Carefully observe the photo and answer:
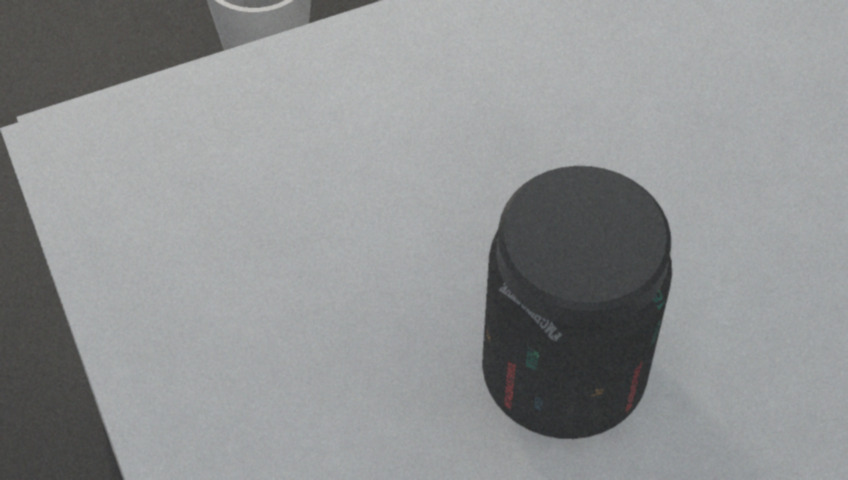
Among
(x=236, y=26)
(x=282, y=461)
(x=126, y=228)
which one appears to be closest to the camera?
(x=282, y=461)

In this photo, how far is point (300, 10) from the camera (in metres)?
1.002

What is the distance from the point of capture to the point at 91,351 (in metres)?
0.649

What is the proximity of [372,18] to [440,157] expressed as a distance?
0.082 metres

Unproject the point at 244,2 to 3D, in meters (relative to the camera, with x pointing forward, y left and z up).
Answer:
(1.056, 0.113, 0.150)

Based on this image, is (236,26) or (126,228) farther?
(236,26)

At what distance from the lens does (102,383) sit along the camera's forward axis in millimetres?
642

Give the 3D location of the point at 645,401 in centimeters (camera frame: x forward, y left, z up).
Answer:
(63.8, -8.5, -6.2)

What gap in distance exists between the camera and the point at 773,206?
2.257 feet

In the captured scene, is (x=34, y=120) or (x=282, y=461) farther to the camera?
(x=34, y=120)

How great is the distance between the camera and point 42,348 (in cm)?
95.8

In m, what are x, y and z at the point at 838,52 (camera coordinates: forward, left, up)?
(0.732, -0.182, 0.082)

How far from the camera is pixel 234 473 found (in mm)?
622

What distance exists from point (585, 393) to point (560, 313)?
0.167 ft

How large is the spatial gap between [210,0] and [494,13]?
0.974 ft

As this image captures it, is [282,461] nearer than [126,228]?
Yes

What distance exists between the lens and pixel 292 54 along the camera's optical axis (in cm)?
73.1

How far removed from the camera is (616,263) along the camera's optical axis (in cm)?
55.7

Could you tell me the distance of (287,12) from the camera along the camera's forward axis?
0.991m

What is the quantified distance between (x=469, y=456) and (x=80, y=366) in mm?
390

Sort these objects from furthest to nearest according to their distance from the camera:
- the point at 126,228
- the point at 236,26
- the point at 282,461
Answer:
the point at 236,26 > the point at 126,228 > the point at 282,461

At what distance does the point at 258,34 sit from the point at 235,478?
43.7 centimetres

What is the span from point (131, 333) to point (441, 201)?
13.7cm
